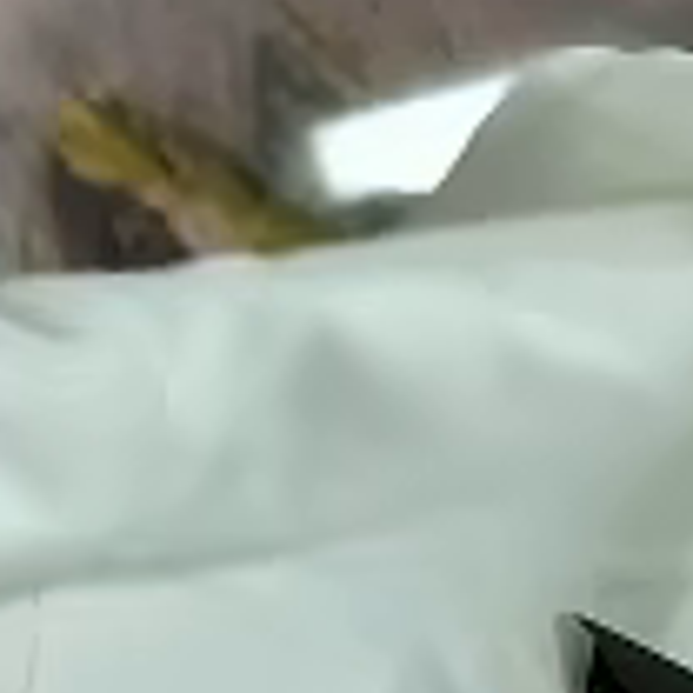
Q: The spot at 516,69 — depth?
A) 577mm B) 409mm
A: A
Q: Depth estimate for the spot at 23,243, please.
A) 420mm B) 622mm
A: A
Q: Find the depth of the spot at 183,183.
A) 1236mm B) 462mm C) 756mm D) 283mm
A: B
Q: Report the depth value at the spot at 196,229.
A) 461mm B) 233mm
A: A
Q: i need the depth for the spot at 676,23
A) 1127mm B) 651mm
A: B
